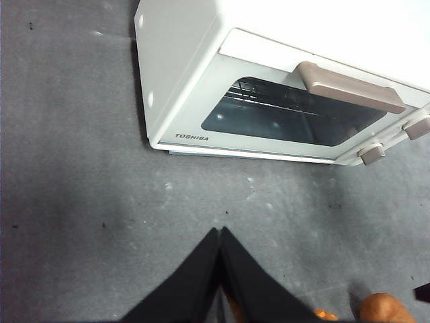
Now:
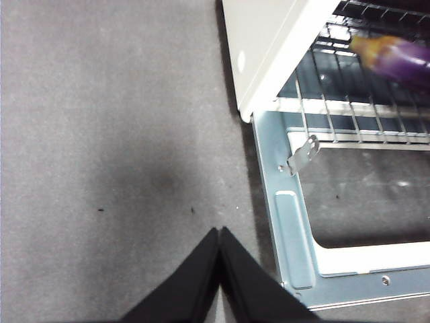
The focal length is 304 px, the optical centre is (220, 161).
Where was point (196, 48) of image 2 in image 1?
[112, 83]
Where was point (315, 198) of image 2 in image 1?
[209, 213]
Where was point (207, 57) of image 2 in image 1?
[122, 92]
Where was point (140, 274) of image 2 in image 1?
[53, 282]
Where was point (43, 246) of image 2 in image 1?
out of view
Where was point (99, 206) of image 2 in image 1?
[13, 223]
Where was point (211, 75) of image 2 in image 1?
[125, 107]
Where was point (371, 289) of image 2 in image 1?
hidden
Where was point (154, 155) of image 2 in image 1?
[69, 177]
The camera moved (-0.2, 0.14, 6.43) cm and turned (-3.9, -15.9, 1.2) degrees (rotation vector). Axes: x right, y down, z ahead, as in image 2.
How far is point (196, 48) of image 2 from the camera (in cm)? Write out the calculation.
In image 1: (112, 83)
Lens distortion: small
With the camera's turn undone = (112, 83) rotated by (3.9, 15.9, -1.2) degrees = (198, 67)
Parallax in y = 67 − 48 = 19 px
Pixels from centre = 67 − 161 = -94 px
Depth = (focal length × move down − pixels from centre × move ahead) / parallax = (304 × 0.14 − (-94) × 6.43) / 19 = (42.56 − (-604.42)) / 19 = 646.98 / 19 = 34.1 cm
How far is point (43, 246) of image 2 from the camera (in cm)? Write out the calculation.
In image 1: out of view, so can't triangulate
Depth by eye ≈ 22.5 cm
